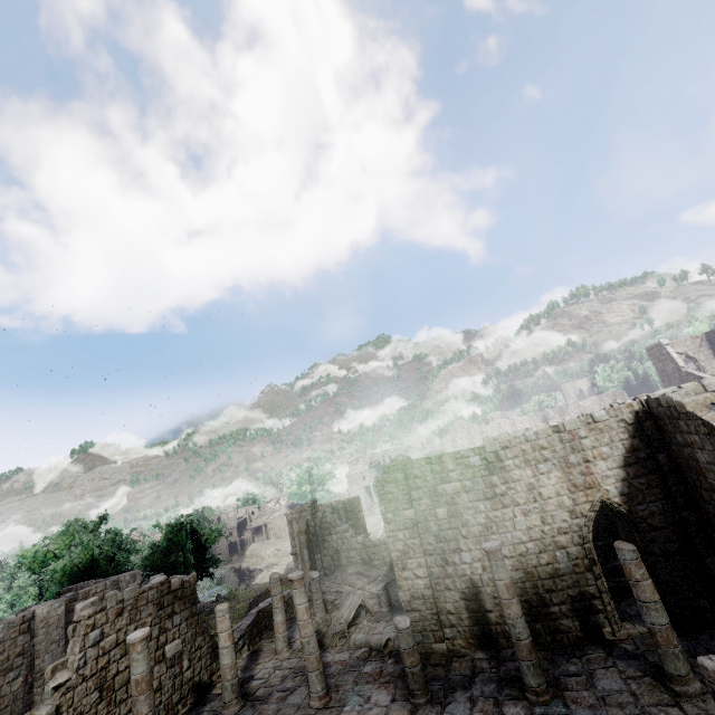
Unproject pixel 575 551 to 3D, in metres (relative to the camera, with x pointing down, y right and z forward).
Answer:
(6.83, 7.69, 12.59)

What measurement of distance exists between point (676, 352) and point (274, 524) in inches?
2888

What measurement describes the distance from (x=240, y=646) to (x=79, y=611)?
8.24 metres

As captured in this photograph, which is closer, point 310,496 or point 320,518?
point 320,518

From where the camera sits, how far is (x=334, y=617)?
1811cm

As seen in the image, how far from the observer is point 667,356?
98.4 ft

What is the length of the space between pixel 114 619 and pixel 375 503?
208 ft

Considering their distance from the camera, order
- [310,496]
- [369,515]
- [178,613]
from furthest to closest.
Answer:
[310,496] → [369,515] → [178,613]

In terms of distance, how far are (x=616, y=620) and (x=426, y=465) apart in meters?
7.71

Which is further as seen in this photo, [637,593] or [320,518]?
[320,518]

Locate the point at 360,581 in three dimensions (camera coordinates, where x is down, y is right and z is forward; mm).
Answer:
(14029, 175, 22391)

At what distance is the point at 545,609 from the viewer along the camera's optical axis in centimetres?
1254

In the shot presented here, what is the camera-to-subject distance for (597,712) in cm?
897

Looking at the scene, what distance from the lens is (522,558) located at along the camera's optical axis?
42.9ft

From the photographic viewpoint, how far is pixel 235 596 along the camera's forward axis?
1439 inches

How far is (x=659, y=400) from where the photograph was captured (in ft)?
37.3

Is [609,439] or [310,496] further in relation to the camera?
[310,496]

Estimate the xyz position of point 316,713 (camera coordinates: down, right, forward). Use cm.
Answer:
(1142, -131, 1148)

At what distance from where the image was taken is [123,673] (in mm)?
12211

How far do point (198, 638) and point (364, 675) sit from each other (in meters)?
7.34

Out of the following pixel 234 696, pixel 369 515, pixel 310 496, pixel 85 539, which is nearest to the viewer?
pixel 234 696

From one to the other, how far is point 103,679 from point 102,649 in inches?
34.0

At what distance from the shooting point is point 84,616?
1184 cm
